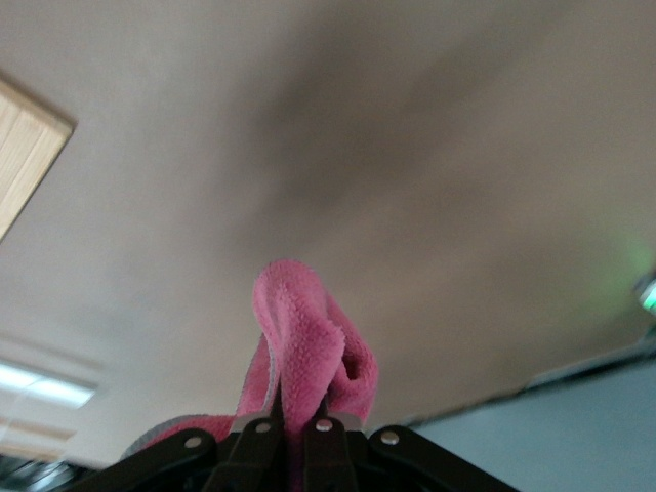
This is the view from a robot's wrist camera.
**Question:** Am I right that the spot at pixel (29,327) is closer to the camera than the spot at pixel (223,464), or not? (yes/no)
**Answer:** no

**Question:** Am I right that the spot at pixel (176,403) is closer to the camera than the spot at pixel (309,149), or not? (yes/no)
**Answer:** no

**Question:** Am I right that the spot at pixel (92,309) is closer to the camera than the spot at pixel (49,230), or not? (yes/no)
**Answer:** no

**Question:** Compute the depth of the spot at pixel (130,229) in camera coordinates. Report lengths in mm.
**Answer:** ~499mm

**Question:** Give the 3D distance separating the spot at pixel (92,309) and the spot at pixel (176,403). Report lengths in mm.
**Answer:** ~380mm

